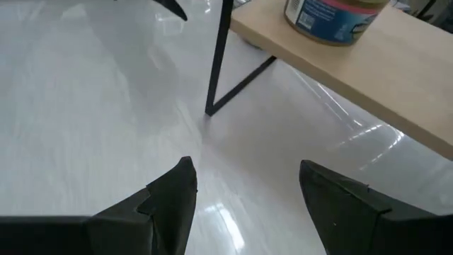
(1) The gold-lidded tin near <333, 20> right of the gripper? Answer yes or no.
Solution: yes
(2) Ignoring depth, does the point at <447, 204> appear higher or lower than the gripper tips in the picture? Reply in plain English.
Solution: The point at <447, 204> is lower in the picture.
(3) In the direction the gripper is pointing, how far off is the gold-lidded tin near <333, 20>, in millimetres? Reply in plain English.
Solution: Along the tool axis, the gold-lidded tin near <333, 20> sits beyond the tool tip by 113 millimetres.
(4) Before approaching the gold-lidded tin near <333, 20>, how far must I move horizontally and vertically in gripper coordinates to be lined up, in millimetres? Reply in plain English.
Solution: In the gripper frame, pointing the fingers straight at the gold-lidded tin near <333, 20> calls for a shift of 76 millimetres right and 73 millimetres up.
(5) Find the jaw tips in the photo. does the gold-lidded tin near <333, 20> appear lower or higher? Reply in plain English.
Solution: The gold-lidded tin near <333, 20> is higher in the photo.
